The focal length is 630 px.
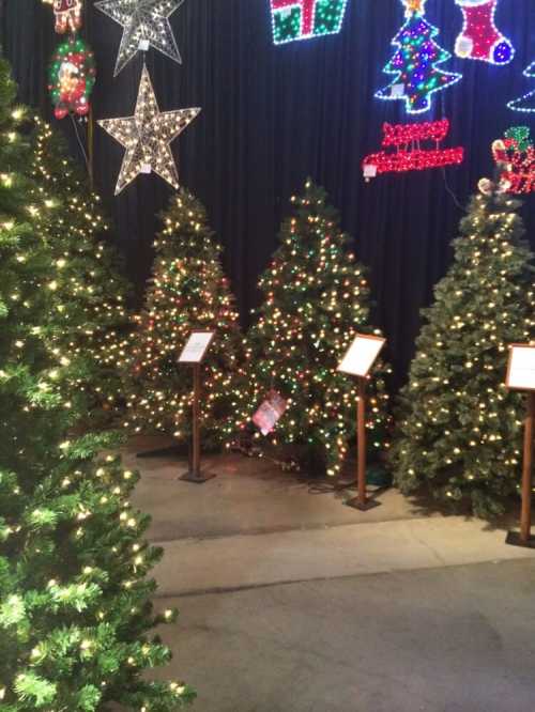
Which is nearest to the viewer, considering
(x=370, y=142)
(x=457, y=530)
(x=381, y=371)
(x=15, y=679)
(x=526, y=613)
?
(x=15, y=679)

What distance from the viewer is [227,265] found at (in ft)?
21.4

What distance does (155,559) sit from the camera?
7.23 ft

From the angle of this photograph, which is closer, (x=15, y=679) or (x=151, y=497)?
(x=15, y=679)

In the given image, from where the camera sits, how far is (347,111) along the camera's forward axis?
5711 mm

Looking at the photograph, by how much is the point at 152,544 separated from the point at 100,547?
2034 mm

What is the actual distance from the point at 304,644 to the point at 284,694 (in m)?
0.34

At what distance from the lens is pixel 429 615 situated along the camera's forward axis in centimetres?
299

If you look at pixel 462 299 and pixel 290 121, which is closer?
pixel 462 299

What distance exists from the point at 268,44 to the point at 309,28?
0.50 m

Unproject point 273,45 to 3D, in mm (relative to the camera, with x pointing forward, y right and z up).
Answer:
(6078, 57, 3004)

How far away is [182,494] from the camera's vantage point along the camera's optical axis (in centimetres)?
468

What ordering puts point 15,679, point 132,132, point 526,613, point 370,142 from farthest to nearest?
point 132,132 > point 370,142 > point 526,613 > point 15,679

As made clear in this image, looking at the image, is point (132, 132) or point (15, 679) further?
point (132, 132)

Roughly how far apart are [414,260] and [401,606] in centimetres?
320

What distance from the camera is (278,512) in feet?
14.1

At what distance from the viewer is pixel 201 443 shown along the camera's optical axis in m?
5.69

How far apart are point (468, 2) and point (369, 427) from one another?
3466 millimetres

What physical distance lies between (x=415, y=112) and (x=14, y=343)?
4.48 metres

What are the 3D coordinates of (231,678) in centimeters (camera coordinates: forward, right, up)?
(252, -14, -129)

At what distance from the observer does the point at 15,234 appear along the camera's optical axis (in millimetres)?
1749

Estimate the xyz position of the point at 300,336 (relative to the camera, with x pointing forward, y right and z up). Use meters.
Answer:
(4.77, 0.25, 0.15)

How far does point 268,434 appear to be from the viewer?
4.96 meters
